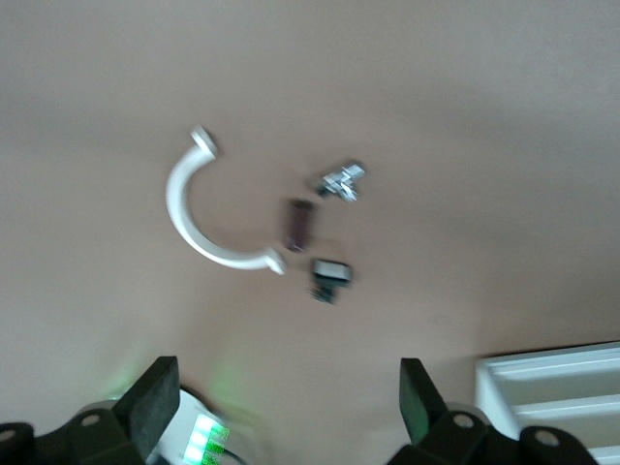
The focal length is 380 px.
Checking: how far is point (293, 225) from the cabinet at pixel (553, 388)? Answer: It comes to 0.491 m.
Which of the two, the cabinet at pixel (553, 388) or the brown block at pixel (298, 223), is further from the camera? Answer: The cabinet sits farther back.
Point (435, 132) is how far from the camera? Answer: The camera is 0.425 m from point (435, 132).
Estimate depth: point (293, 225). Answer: About 0.466 m from the camera.
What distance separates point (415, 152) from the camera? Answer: 0.437 m from the camera.
